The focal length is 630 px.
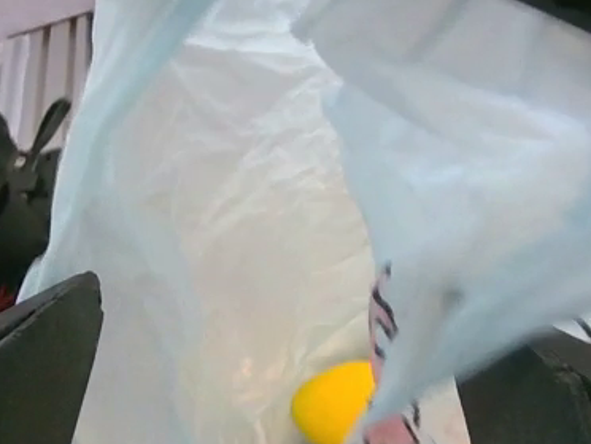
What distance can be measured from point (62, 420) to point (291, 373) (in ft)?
0.827

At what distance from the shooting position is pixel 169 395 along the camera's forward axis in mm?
380

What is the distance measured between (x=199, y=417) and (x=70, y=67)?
0.382 meters

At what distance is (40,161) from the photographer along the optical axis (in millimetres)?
501

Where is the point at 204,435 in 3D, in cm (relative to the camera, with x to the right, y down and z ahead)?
(-5.3, 12.4, 36.3)

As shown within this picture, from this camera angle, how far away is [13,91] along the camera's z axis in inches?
23.32

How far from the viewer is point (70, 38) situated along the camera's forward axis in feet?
2.040

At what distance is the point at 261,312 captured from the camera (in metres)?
0.392

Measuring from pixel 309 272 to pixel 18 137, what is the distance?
1.037 feet

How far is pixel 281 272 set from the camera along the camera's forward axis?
0.400 m

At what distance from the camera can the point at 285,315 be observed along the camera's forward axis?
387 mm

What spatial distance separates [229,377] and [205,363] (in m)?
0.019

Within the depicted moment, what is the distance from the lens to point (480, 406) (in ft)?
0.406

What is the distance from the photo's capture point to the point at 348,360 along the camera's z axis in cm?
36.4

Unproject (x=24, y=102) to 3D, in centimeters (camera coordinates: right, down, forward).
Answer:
(-25.4, -11.1, 57.9)

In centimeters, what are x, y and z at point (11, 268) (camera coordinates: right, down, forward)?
(-19.6, 3.2, 42.9)
